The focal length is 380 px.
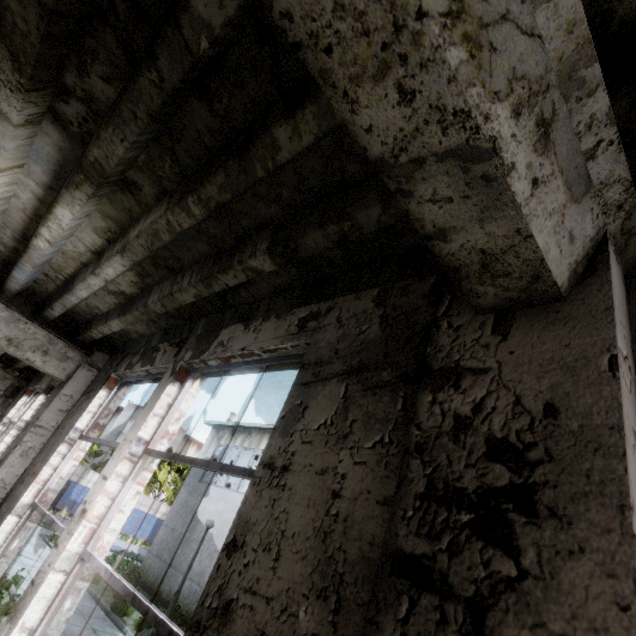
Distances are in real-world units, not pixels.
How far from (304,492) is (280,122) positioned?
1.60 m

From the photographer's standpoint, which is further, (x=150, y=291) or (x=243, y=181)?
(x=150, y=291)

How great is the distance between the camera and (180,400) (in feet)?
11.3

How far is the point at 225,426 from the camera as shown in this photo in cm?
2160

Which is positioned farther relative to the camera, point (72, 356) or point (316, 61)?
point (72, 356)

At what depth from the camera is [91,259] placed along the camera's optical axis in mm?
3674

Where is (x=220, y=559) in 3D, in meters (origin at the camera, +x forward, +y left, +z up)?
(1.72, 0.43, -1.08)

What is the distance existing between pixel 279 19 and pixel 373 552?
154 cm

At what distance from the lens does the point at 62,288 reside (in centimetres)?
446

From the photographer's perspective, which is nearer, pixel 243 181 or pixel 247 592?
pixel 247 592

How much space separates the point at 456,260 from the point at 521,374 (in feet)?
1.24

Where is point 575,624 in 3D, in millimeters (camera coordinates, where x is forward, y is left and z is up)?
(725, -480, -572)

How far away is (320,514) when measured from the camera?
5.03ft

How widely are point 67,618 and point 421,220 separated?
3.52 metres

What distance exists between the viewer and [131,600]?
2.12 meters

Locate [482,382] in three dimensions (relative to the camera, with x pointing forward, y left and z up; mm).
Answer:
(1166, -496, -195)

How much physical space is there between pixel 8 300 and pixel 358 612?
593cm

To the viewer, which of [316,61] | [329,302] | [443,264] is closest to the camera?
[316,61]

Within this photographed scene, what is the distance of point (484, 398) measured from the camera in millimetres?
1129

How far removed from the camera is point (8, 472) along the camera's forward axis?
4.62m

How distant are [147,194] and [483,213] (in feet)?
7.62

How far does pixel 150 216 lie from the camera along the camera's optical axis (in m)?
2.67

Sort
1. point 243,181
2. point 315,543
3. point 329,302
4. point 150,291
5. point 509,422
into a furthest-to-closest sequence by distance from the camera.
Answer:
point 150,291, point 329,302, point 243,181, point 315,543, point 509,422
